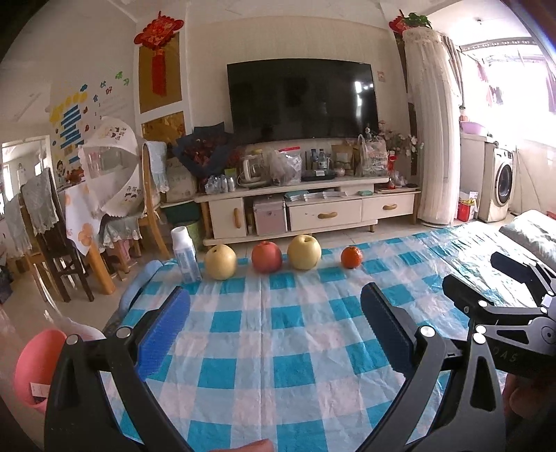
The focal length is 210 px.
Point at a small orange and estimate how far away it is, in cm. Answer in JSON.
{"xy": [351, 257], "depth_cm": 46.3}
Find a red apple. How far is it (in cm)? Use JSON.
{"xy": [267, 256], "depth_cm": 47.5}
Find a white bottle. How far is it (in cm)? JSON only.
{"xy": [186, 255], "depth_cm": 45.1}
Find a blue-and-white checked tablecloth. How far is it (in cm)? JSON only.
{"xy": [278, 334], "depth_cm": 32.0}
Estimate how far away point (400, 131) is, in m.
1.582
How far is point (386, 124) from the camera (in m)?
1.562
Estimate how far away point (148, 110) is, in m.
1.382
